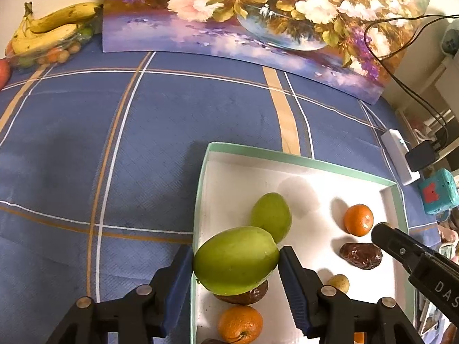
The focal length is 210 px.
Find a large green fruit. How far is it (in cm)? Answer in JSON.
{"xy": [236, 260], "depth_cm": 10.5}
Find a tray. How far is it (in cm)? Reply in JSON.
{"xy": [319, 191], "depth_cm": 24.5}
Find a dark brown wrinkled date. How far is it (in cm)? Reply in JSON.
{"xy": [365, 256], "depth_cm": 19.8}
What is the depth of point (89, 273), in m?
0.148
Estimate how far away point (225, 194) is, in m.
0.211
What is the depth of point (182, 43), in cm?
28.1
